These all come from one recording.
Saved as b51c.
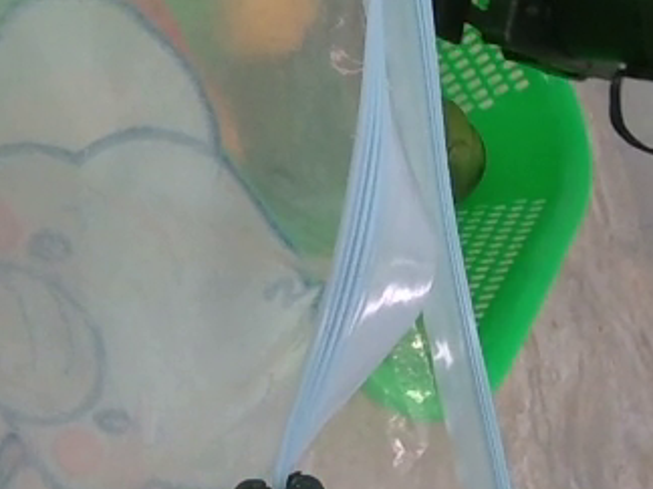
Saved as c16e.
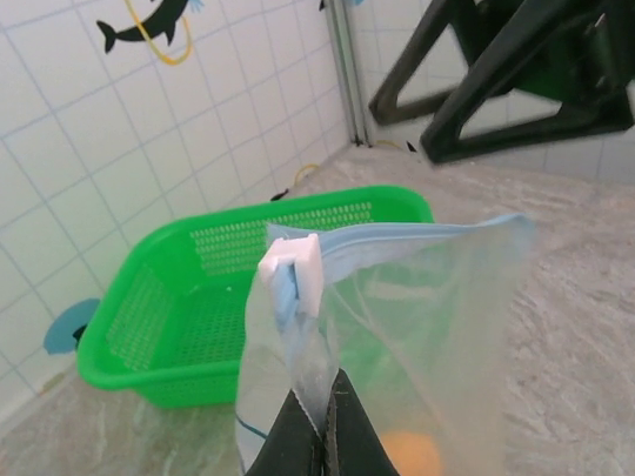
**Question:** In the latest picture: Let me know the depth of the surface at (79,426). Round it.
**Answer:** 20 inches

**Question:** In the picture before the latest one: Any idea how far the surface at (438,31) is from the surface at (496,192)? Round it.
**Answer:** 7 inches

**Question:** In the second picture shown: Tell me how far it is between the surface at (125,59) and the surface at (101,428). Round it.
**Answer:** 17 inches

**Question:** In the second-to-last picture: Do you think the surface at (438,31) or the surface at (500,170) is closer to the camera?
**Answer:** The surface at (438,31)

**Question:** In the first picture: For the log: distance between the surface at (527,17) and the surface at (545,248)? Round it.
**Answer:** 6 inches

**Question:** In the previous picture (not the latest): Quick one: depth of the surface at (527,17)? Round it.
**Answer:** 12 inches

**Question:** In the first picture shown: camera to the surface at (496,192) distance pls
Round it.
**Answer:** 19 inches

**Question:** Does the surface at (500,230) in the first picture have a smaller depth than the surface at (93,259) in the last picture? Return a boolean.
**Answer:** True

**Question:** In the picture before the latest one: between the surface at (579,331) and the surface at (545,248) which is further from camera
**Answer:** The surface at (579,331)

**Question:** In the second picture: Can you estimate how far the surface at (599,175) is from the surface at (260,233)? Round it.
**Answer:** 21 inches

